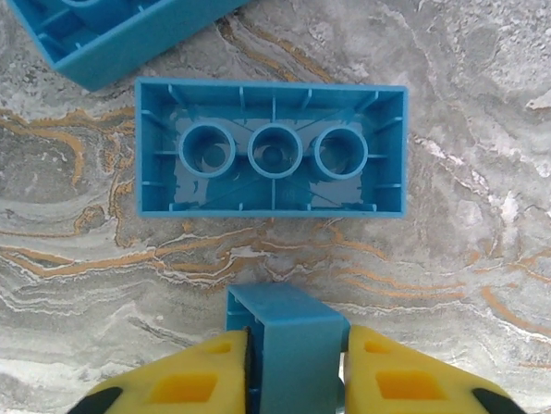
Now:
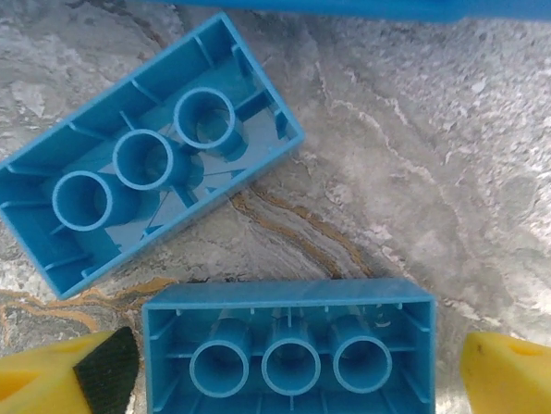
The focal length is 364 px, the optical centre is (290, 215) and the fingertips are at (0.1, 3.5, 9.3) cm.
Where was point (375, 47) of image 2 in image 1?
out of view
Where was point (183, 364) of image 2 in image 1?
[169, 162]
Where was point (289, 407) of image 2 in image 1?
[271, 190]
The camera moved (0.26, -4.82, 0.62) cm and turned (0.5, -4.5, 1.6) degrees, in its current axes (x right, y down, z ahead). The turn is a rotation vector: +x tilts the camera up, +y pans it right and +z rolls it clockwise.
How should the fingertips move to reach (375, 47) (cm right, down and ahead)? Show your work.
Match in image 1: out of view, so can't triangulate
Depth ≈ 9.9 cm
Right of the camera = (x − centre x) × depth / focal length = (375 − 290) × 9.9 / 364 = 2.3 cm
Down from the camera = (y − centre y) × depth / focal length = (47 − 215) × 9.9 / 364 = -4.6 cm
From the fingertips = (right, down, depth) − fingertips = (2.3, -4.6, 9.9) − (0.1, 3.5, 9.3) = (2.2, -8.1, 0.6) cm
If I closed now, would that point be between the fingertips? no
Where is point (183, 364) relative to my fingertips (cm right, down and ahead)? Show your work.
Match in image 1: (169, 162)
Lens distortion: small
Without the rotation = (169, 162) rotated by (-0.5, 4.5, -1.6) degrees = (199, 169)
Disparity in y = 169 − 364 = -195 px
Pixels from centre = 169 − 215 = -46 px
Depth = (focal length × move down − pixels from centre × move ahead) / disparity = (364 × (-4.82) − (-46) × 0.62) / (-195) = (-1754.48 − (-28.52)) / (-195) = -1725.96 / (-195) = 8.9 cm
Right of the camera = (x − centre x) × depth / focal length = (183 − 290) × 8.9 / 364 = -2.6 cm
Down from the camera = (y − centre y) × depth / focal length = (364 − 215) × 8.9 / 364 = 3.6 cm
From the fingertips = (right, down, depth) − fingertips = (-2.6, 3.6, 8.9) − (0.1, 3.5, 9.3) = (-2.7, 0.1, -0.4) cm
If I closed now, would that point be between the fingertips? maybe
